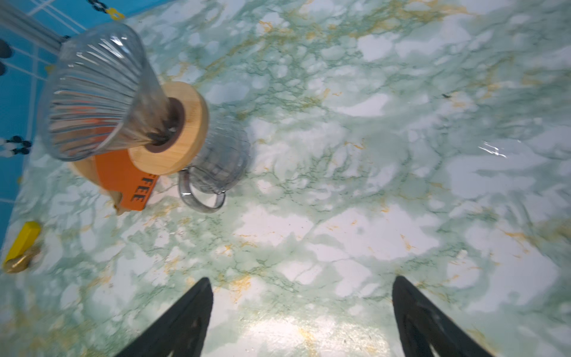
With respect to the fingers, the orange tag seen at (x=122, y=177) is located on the left.
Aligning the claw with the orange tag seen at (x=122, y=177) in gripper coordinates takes 10.1 in to the left and 1.8 in down.
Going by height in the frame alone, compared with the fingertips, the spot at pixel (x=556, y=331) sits lower.
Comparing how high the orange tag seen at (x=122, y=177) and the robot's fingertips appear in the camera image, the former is higher.
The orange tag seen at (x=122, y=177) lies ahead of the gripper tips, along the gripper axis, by 7.6 in.
